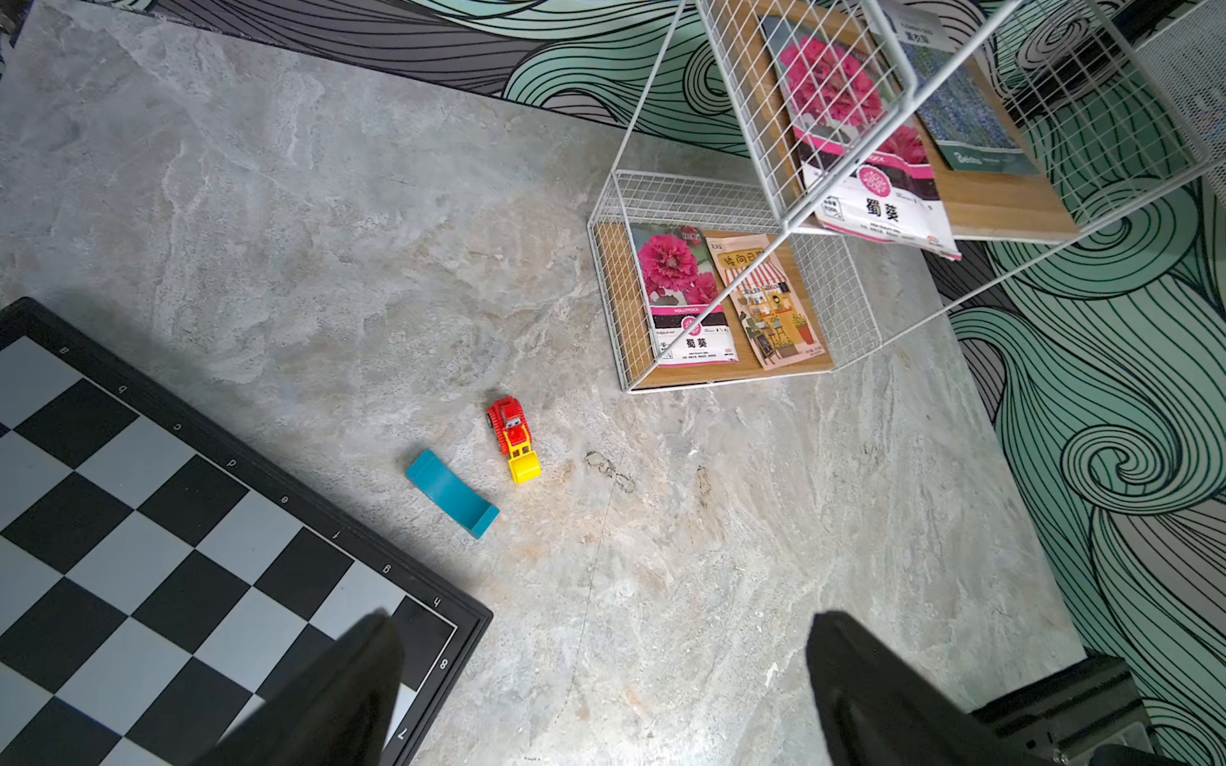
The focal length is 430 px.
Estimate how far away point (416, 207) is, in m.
0.44
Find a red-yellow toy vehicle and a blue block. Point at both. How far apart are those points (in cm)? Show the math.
Red-yellow toy vehicle: at (504, 416), depth ≈ 37.0 cm
Blue block: at (461, 503), depth ≈ 35.4 cm
Gap in the image plane ≈ 7.3 cm
Depth gap = 37.0 - 35.4 = 1.6 cm
Straight-line distance = √(gap in the image plane² + depth gap²) = √(7.3² + 1.6²) = 7.5 cm
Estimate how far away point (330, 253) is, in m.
0.39
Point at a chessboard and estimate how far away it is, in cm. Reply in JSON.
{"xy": [185, 572], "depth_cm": 25.9}
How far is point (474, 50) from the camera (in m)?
0.50
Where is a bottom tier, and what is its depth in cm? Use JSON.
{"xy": [806, 253], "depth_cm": 63.7}
